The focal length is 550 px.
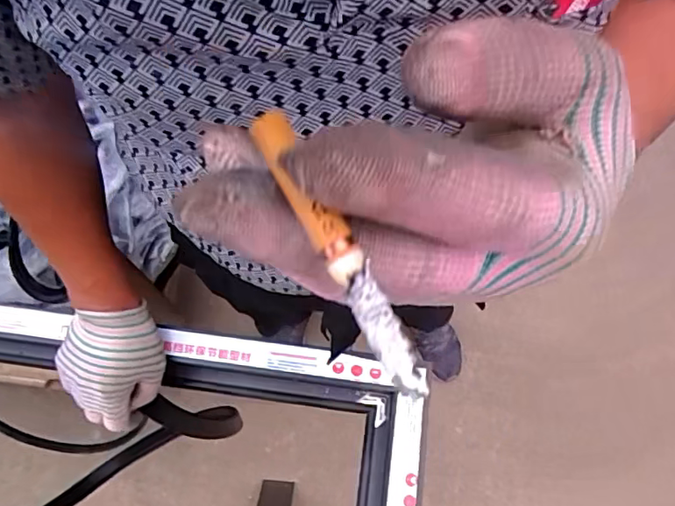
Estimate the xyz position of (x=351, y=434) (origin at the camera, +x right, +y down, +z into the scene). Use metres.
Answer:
(0.036, 0.451, 1.358)

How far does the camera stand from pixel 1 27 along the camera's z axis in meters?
0.31

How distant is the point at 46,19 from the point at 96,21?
0.04 metres

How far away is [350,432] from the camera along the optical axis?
4.458 feet

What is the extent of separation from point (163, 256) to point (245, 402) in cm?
46.3

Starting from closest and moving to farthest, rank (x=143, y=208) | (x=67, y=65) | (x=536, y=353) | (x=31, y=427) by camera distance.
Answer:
(x=67, y=65)
(x=143, y=208)
(x=31, y=427)
(x=536, y=353)

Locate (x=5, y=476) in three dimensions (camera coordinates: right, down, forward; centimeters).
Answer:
(-78.2, 52.8, 129.1)

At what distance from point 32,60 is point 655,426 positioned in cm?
150.6

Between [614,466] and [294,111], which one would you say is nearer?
[294,111]

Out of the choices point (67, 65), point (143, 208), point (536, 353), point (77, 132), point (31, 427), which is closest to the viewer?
point (67, 65)

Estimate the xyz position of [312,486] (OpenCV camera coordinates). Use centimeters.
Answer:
(-6.0, 55.7, 130.6)

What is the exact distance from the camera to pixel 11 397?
1.24m

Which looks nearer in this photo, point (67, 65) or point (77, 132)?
point (67, 65)

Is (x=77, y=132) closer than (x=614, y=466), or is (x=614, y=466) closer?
(x=77, y=132)

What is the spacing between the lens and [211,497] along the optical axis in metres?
1.30

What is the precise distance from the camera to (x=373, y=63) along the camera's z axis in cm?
26.3

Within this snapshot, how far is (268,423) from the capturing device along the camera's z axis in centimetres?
135.0

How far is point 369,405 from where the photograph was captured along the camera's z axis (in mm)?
631

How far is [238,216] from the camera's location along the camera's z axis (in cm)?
10.6

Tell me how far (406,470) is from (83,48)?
1.567 feet

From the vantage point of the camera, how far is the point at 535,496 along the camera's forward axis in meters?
1.30

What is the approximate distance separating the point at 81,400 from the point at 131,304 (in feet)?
0.37

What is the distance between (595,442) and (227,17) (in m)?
1.42
